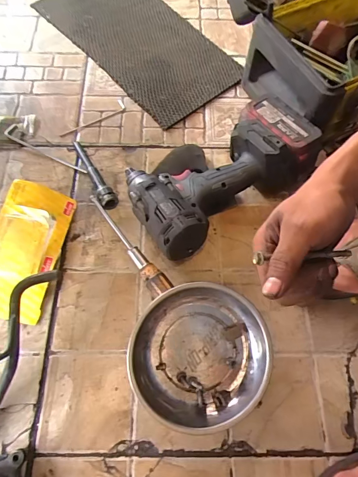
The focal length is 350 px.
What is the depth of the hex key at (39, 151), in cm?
53.1
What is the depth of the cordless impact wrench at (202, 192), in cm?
47.2
